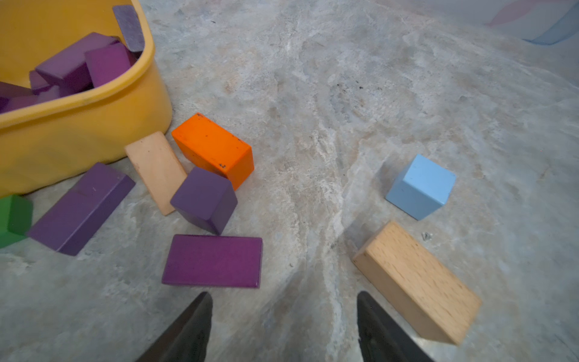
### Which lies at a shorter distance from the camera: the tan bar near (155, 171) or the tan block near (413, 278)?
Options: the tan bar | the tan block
the tan block

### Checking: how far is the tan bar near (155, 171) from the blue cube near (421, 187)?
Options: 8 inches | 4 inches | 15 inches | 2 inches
8 inches

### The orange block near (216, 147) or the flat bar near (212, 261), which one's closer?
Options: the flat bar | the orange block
the flat bar

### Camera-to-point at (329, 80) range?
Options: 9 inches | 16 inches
9 inches

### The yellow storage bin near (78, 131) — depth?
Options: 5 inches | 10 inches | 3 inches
5 inches

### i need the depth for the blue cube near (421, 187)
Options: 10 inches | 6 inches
6 inches

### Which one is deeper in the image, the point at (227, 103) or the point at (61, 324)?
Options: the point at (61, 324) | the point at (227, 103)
the point at (227, 103)

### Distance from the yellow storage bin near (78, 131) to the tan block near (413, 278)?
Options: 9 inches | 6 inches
9 inches

